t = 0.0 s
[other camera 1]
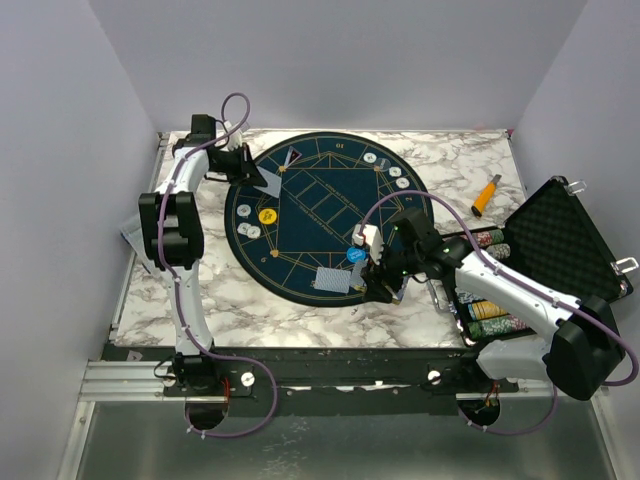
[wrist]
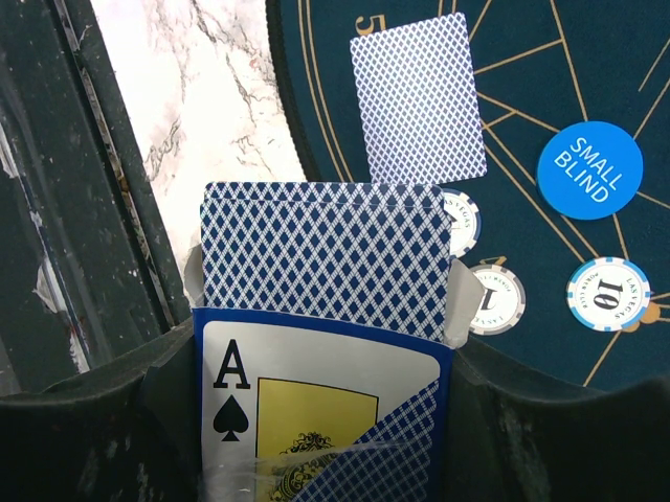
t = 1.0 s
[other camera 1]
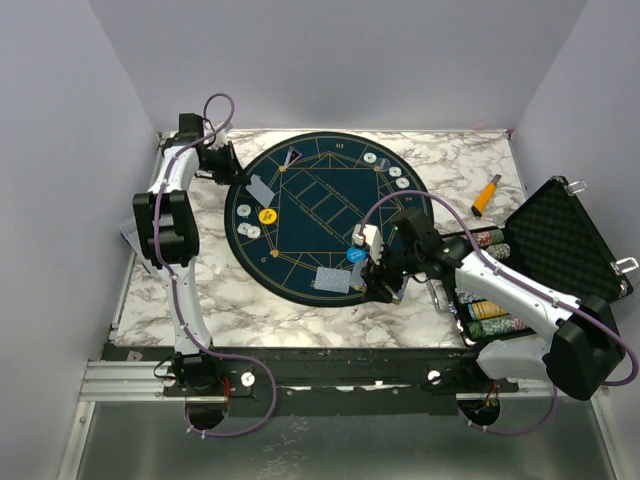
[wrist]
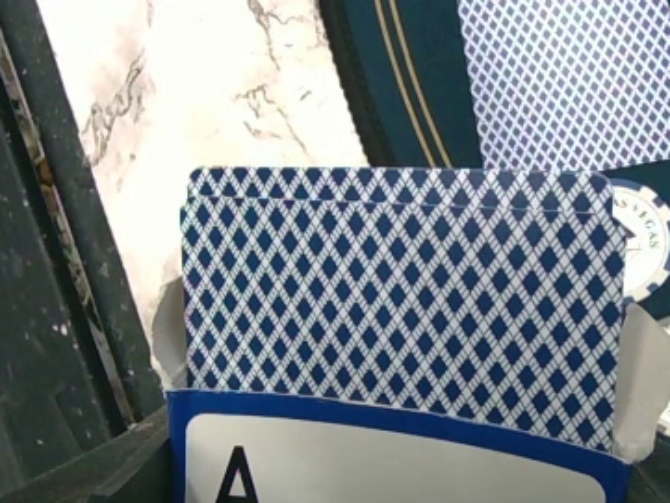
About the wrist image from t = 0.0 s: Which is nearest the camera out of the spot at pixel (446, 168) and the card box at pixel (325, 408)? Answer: The card box at pixel (325, 408)
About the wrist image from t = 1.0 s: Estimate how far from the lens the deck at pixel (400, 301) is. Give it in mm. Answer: About 96 mm
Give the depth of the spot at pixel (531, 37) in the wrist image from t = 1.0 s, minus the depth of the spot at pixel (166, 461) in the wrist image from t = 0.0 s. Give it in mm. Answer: 139 mm
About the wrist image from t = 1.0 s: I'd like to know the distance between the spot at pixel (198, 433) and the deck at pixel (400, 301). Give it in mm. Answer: About 35 mm
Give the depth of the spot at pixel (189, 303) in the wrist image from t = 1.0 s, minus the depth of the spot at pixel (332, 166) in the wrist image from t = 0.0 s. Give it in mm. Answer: -130 mm
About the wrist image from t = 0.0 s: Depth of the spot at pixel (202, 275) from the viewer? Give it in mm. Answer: About 106 mm
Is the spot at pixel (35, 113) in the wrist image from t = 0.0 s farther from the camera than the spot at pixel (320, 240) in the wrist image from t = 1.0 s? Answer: Yes
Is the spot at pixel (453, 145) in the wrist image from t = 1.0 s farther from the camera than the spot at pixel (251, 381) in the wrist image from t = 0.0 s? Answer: Yes
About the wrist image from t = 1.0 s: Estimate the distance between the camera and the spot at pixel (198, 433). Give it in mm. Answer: About 105 mm
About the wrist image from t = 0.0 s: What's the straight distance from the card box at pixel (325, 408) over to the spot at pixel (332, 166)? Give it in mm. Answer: About 163 mm
